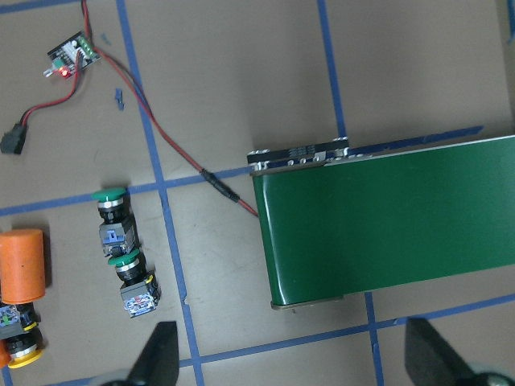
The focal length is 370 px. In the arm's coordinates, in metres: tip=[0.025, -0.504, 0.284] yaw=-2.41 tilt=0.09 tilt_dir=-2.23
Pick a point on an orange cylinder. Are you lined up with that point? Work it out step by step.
Orange cylinder: pixel (22, 260)
Spot straight below the gripper: (248, 215)
Error right in the image: about -0.262 m
Error up in the image: about -0.039 m
Image right, in the arm's axes = (cos(yaw), sin(yaw)) = (cos(-2.41), sin(-2.41)) = (-0.744, -0.668)
Image up, in the arm's axes = (-sin(yaw), cos(yaw)) = (0.668, -0.744)
Move = error right * image right + error up * image up = -0.262 * (-0.744, -0.668) + (-0.039) * (0.668, -0.744) = (0.169, 0.204) m
Goal = tip + move = (0.025, -0.504) + (0.169, 0.204) = (0.194, -0.300) m
Length of the move = sqrt(0.169^2 + 0.204^2) = 0.265 m
Lined up (within 0.02 m)? 0.265 >= 0.02, so no
